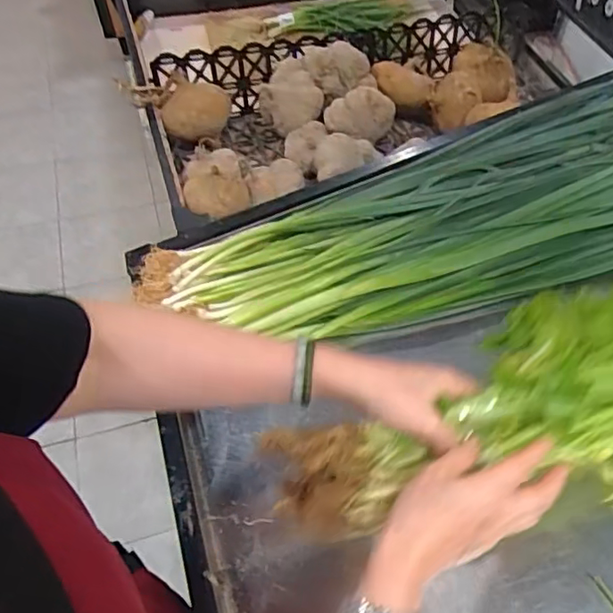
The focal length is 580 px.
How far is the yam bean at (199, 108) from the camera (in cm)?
84.2
